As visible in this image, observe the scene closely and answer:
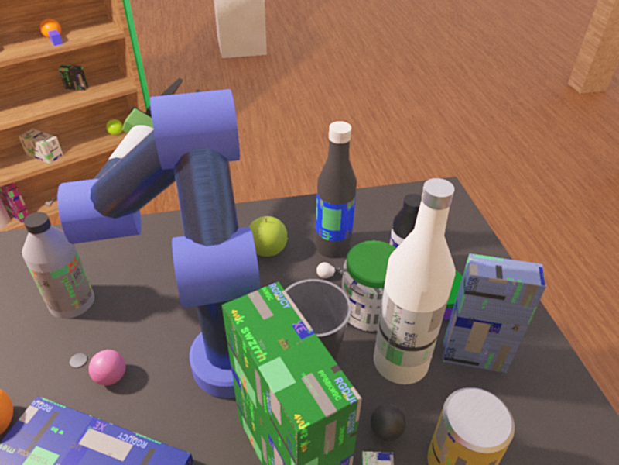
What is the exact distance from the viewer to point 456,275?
0.819 m

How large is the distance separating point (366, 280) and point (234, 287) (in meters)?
0.206

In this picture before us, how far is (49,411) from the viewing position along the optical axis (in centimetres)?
66.3

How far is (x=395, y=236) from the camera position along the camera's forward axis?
0.814 meters

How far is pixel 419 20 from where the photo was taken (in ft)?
11.607

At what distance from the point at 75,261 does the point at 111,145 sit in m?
1.401

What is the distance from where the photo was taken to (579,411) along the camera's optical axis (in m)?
0.694

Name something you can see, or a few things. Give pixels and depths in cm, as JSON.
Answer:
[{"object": "bottle", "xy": [56, 268], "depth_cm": 72.9}]

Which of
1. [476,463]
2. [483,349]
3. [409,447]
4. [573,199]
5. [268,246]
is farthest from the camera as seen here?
[573,199]

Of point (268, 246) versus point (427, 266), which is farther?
point (268, 246)

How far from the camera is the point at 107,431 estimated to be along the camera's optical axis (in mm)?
645

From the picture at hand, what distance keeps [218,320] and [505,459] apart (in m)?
0.381

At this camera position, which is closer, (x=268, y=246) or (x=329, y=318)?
(x=329, y=318)

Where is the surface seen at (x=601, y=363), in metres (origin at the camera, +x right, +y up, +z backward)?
(0.868, -0.390, -1.605)

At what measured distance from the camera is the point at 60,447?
62.9cm

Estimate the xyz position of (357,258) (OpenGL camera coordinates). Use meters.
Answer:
(0.065, -0.036, -0.742)

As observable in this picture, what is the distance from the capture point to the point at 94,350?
2.471ft

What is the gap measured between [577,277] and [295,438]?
1699 mm
